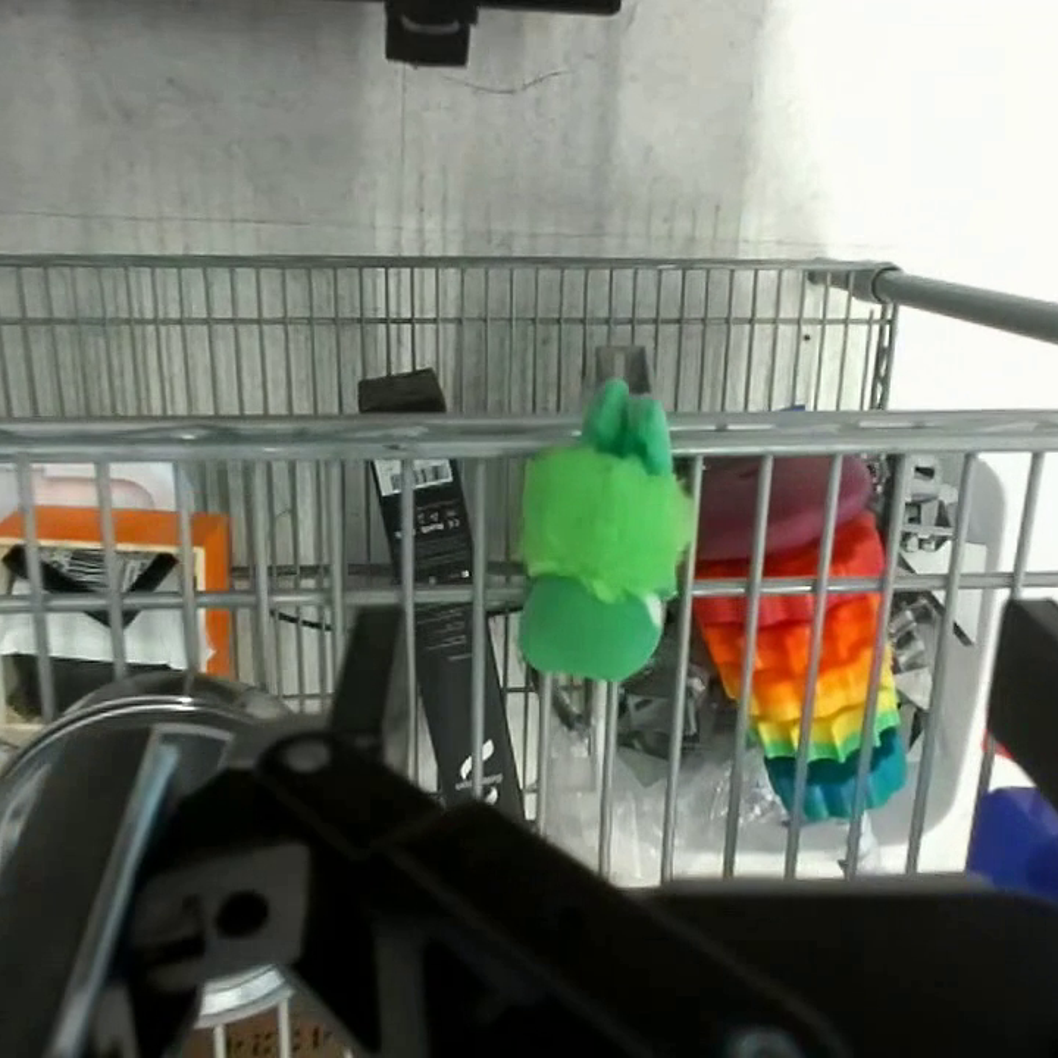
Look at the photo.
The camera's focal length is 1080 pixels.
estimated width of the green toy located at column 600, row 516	4.8 cm
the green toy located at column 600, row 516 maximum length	9.2 cm
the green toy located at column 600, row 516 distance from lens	29.7 cm
